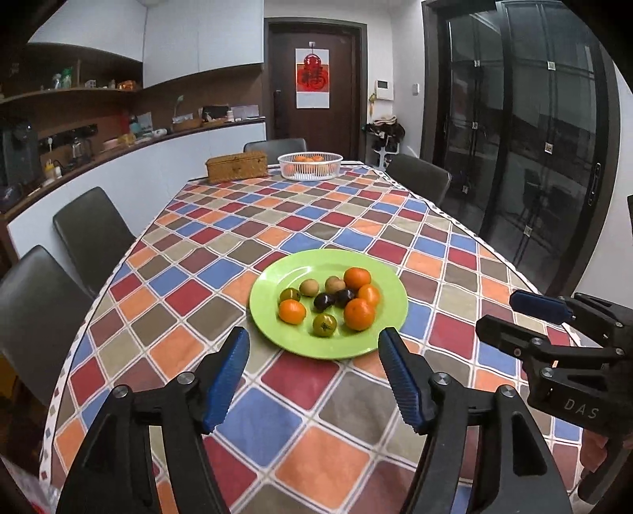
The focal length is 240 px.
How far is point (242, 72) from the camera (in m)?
1.494
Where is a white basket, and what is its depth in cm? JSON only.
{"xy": [309, 166], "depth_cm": 84.9}
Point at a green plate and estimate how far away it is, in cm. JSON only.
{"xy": [273, 328], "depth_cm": 28.8}
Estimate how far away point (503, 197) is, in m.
1.110
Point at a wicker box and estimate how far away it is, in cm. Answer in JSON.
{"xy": [236, 167], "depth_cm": 88.9}
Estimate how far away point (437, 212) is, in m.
0.639
